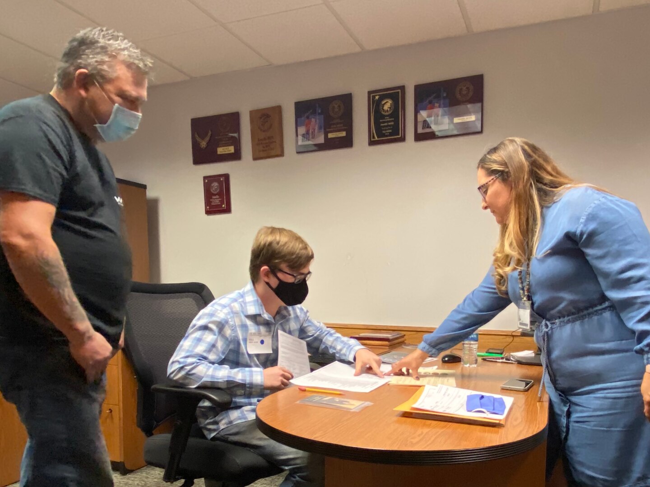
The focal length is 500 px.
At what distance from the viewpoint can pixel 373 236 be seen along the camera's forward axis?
2.97m

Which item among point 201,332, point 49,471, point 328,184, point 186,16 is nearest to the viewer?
point 49,471

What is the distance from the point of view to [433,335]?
165cm

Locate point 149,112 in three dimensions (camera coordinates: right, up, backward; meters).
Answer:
(-1.23, 0.92, -3.52)

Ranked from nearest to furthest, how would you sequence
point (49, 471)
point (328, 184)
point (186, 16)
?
1. point (49, 471)
2. point (186, 16)
3. point (328, 184)

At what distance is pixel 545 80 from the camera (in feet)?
8.65

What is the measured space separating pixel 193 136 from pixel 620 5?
2.55 metres

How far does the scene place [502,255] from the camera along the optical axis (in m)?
1.38

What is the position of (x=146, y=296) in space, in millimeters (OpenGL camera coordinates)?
(-687, -204, -1934)

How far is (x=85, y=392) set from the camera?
104 cm

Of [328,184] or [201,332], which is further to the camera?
[328,184]

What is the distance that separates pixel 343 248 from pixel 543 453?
1.98 meters

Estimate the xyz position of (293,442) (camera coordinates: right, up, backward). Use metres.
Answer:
(-0.07, -0.42, -1.06)

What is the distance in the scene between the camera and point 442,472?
1114mm

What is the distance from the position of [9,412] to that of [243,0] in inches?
92.6

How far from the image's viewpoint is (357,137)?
118 inches

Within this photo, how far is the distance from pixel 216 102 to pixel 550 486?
9.40ft

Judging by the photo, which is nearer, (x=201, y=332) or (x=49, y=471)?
(x=49, y=471)

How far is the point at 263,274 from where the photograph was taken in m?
1.74

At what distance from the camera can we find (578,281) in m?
1.19

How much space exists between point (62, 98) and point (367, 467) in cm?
108

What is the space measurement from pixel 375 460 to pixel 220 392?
646mm

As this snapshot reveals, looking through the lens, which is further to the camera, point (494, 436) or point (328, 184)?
point (328, 184)
